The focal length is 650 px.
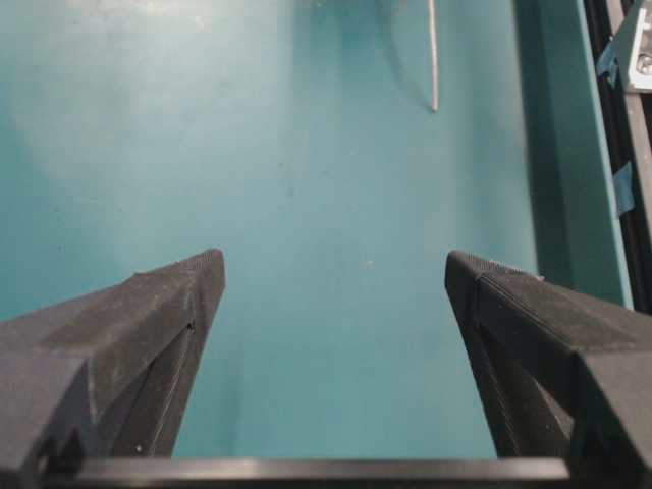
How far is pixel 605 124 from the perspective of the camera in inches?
10.49

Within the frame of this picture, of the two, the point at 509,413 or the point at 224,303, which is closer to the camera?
the point at 509,413

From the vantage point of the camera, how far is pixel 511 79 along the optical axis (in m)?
0.30

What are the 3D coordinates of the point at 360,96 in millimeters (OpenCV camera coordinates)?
(20, -65, 293)

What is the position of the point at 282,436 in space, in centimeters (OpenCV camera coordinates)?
(-1.1, 6.9, 22.9)

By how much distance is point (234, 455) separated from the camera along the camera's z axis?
0.744 feet

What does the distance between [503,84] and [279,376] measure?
0.554 ft

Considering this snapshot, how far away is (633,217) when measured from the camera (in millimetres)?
237

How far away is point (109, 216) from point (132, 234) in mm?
13

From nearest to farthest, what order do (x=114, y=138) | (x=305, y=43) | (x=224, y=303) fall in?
1. (x=224, y=303)
2. (x=114, y=138)
3. (x=305, y=43)

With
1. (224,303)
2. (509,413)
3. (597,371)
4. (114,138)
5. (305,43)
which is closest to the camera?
(597,371)

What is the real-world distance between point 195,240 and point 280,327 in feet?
0.16

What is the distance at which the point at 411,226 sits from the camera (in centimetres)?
26.6

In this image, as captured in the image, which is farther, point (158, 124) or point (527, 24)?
point (527, 24)

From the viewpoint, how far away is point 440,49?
1.006 feet

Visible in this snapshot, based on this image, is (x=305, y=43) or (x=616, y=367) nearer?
(x=616, y=367)

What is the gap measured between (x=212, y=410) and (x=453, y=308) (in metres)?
0.11

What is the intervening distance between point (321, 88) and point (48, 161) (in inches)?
4.84

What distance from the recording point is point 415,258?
260mm

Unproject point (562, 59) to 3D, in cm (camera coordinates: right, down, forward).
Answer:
(11.7, -8.5, 30.5)

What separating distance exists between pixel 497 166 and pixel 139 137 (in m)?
0.15

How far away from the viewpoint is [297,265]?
0.26m

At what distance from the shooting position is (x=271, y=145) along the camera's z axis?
280 millimetres
